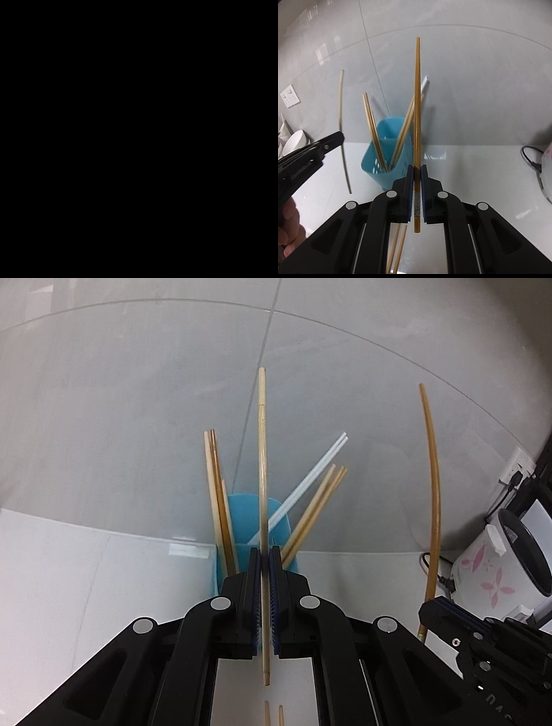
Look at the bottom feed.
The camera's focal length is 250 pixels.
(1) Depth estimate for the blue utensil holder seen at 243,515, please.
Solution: 30.0 cm
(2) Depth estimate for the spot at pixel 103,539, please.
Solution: 32.7 cm
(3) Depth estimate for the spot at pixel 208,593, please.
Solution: 32.9 cm
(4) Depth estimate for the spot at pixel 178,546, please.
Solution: 36.7 cm
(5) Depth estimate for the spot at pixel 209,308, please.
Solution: 16.0 cm
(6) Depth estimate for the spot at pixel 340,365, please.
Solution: 21.1 cm
